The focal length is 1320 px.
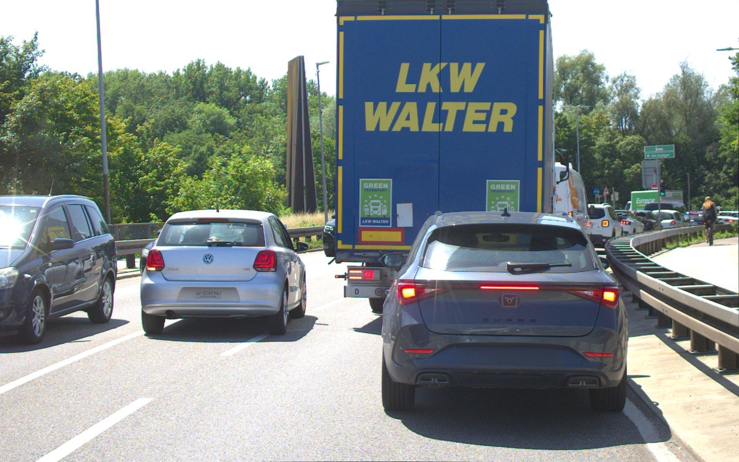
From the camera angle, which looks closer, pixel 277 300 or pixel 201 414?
pixel 201 414

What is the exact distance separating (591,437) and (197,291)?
22.6 ft

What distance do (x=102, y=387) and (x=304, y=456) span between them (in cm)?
340

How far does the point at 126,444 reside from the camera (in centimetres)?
831

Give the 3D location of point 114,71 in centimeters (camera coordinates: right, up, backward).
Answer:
(-717, 435, -3739)

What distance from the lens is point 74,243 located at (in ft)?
49.5

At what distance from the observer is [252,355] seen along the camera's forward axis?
1295cm

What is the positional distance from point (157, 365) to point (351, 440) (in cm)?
417

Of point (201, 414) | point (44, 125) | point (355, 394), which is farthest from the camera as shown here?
point (44, 125)

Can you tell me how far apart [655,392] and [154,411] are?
3851mm

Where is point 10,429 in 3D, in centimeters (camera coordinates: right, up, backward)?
(-235, -133, -869)

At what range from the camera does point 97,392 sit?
1042 cm

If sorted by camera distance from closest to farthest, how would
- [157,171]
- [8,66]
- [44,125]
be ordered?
[44,125], [8,66], [157,171]

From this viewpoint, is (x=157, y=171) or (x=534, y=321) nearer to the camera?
(x=534, y=321)

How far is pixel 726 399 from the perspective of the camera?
949 cm

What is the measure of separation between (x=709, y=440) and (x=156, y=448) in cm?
341

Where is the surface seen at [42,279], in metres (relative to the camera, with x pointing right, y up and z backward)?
(-3.51, -0.57, -14.27)

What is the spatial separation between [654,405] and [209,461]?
3594mm

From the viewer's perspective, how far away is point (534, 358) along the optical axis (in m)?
8.49

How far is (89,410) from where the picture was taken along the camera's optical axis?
31.3 feet

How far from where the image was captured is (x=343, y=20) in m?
16.1

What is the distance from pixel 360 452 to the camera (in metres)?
7.93

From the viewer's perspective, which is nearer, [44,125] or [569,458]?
[569,458]
